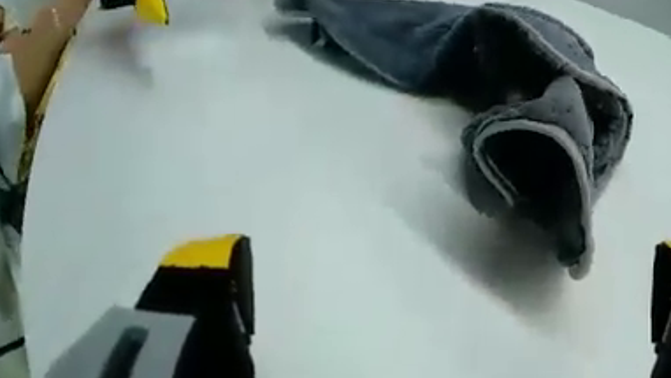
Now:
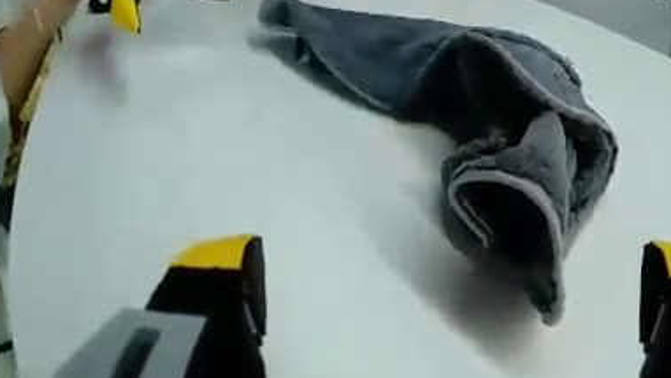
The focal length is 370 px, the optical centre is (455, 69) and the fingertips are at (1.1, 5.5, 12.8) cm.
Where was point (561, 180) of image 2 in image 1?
[584, 128]
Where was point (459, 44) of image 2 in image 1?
[474, 19]
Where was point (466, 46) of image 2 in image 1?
[481, 20]
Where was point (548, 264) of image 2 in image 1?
[576, 213]
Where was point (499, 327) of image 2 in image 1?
[526, 286]
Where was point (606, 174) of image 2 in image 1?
[623, 140]
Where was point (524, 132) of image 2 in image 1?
[543, 91]
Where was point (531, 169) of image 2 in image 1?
[555, 117]
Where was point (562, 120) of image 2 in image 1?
[579, 84]
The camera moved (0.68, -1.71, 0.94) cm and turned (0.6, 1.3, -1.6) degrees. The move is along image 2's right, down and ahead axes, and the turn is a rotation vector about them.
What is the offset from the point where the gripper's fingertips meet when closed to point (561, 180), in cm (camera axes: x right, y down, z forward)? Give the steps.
In image 1: (584, 128)
Lens distortion: too large to triangulate
Estimated depth ≈ 14.8 cm
Right of the camera ≈ 4.5 cm
Down from the camera ≈ 4.8 cm
Offset = (right, down, depth) - fingertips = (4.5, 4.8, 14.8) - (1.1, 5.5, 12.8) = (3.4, -0.7, 2.0) cm
Between the fingers? no
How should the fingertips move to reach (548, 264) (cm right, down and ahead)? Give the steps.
In image 1: (576, 213)
Lens distortion: too large to triangulate
Estimated depth ≈ 13.5 cm
Right of the camera ≈ 3.9 cm
Down from the camera ≈ 8.1 cm
Offset = (right, down, depth) - fingertips = (3.9, 8.1, 13.5) - (1.1, 5.5, 12.8) = (2.8, 2.6, 0.7) cm
Between the fingers? no
